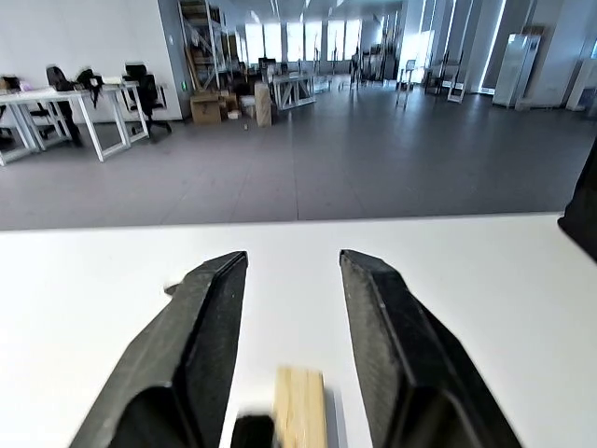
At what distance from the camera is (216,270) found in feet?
0.252

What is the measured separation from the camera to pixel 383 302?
0.211 feet

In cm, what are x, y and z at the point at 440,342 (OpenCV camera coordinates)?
(3.0, 2.0, 5.8)

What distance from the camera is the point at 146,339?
5.9cm

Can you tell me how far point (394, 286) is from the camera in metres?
0.069

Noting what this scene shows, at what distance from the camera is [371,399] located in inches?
2.68

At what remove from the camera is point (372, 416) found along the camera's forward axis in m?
0.068

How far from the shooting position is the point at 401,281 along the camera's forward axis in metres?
0.070

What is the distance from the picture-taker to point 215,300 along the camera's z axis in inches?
2.71

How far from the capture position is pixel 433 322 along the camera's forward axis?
61 millimetres
